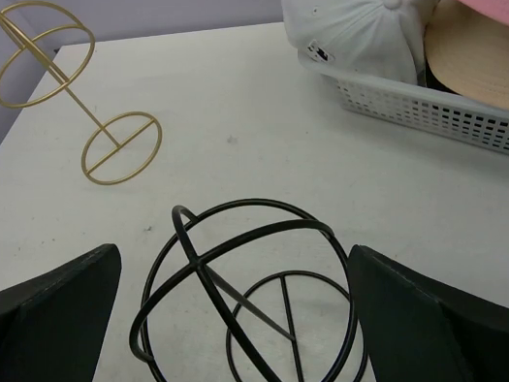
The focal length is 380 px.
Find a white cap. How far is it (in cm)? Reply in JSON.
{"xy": [355, 18], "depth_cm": 36.5}
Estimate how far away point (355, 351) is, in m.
0.369
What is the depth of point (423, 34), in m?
0.385
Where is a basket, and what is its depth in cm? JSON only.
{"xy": [456, 117], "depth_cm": 38.8}
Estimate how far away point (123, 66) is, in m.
0.739
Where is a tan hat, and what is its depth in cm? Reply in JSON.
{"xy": [491, 62], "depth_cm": 33.6}
